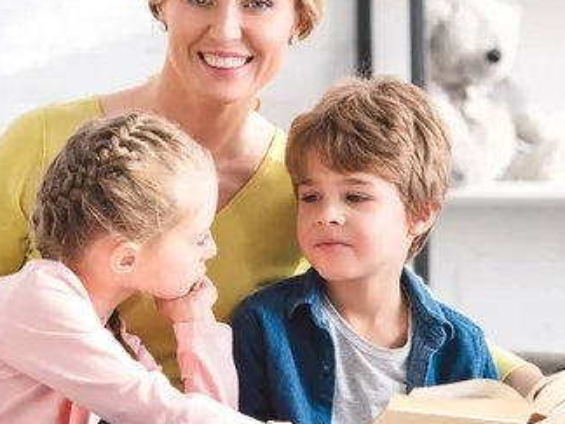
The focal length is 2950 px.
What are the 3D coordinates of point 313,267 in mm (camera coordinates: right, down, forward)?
(38, 69, 3629)

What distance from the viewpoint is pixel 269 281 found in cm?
378

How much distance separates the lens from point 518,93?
5786 mm

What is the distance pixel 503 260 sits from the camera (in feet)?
19.6

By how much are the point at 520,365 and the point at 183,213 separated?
735 mm

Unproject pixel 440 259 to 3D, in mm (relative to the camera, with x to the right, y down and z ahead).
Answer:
(318, 95, 5950)

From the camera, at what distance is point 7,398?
3096mm

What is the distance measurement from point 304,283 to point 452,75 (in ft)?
6.62

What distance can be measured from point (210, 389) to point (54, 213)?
286mm

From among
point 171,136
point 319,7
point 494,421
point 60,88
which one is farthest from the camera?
point 60,88

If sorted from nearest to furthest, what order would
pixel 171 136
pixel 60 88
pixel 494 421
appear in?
1. pixel 494 421
2. pixel 171 136
3. pixel 60 88

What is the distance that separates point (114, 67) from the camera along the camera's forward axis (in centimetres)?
562

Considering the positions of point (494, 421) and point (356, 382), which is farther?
point (356, 382)

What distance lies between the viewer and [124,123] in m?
3.22

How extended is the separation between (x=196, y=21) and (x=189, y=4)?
35 mm

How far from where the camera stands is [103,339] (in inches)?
120

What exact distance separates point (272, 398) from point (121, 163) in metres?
0.49

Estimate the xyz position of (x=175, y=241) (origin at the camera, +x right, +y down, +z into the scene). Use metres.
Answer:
(-0.12, 0.03, 3.19)

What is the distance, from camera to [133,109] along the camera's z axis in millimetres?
3815

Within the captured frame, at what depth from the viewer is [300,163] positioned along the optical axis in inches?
143

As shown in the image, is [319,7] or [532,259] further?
[532,259]

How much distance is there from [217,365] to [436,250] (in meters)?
2.68

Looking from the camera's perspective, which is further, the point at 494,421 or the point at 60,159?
the point at 60,159
